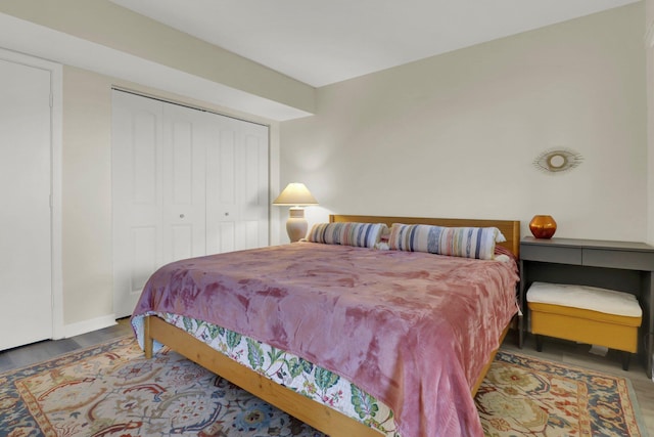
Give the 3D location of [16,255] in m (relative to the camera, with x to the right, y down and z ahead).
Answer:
(-2.27, 0.27, 2.52)

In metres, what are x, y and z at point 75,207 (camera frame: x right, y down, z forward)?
(-2.04, -0.09, 2.80)

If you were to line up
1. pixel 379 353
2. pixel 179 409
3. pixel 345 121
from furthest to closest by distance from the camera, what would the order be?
1. pixel 345 121
2. pixel 179 409
3. pixel 379 353

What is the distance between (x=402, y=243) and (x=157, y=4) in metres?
2.60

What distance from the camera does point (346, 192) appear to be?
13.1ft

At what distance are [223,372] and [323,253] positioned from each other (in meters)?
1.24

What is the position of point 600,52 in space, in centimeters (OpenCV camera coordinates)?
(205, -124, 259)

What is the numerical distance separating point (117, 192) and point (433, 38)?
309cm

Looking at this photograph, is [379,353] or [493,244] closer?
[379,353]

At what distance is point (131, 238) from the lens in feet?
10.5

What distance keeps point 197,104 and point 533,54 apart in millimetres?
3189

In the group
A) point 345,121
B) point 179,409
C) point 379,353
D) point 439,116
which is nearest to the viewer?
point 379,353

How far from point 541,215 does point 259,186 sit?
308cm

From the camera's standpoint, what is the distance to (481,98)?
3.09m

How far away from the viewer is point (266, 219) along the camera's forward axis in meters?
4.54

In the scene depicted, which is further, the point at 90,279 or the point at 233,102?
the point at 233,102

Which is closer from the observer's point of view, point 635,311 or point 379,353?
point 379,353

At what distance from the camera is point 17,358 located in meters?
2.36

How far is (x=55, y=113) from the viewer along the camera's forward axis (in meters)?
2.67

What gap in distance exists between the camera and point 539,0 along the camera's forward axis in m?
2.44

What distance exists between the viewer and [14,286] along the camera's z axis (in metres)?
2.52

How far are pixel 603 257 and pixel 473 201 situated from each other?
3.59 feet

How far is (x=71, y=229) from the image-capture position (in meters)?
2.78
